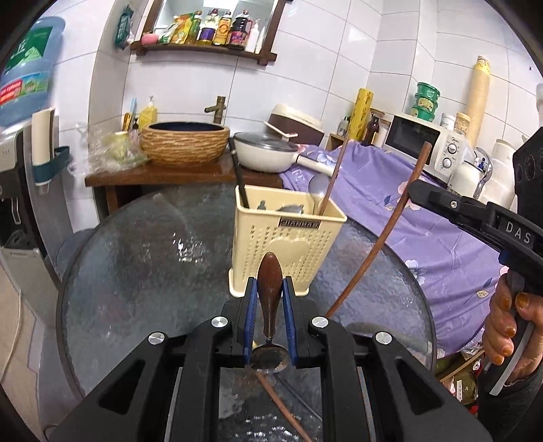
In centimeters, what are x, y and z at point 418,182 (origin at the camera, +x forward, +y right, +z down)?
(12.7, 11.2, -3.5)

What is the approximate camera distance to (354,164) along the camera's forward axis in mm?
1006

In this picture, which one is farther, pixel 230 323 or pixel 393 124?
pixel 393 124

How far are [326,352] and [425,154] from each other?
0.512ft

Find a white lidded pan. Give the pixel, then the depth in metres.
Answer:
(268, 151), 0.748 metres

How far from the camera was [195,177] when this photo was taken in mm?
689

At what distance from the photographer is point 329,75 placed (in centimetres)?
101.2

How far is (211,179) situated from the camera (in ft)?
2.339

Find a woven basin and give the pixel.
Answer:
(185, 143)

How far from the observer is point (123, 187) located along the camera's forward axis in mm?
663

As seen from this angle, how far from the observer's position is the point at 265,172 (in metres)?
0.843

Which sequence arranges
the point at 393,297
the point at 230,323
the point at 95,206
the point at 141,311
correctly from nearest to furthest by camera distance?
the point at 230,323 < the point at 141,311 < the point at 393,297 < the point at 95,206

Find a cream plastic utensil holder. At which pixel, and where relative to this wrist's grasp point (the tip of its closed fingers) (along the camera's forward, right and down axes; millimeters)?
(285,252), offset (142, 19, -4)

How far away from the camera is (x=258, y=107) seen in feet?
3.390

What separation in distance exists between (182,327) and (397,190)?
0.938 m

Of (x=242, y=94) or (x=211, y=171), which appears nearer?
(x=211, y=171)

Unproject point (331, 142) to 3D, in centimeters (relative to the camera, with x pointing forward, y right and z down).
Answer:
(127.4, 40.6, -57.6)

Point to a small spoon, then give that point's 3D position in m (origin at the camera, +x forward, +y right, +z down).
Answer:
[270, 289], at (0.116, -0.001, 0.035)

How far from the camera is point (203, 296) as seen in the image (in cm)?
29.7

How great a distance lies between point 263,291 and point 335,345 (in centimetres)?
5.9

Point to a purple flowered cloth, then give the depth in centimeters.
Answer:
(424, 231), 64.1 centimeters
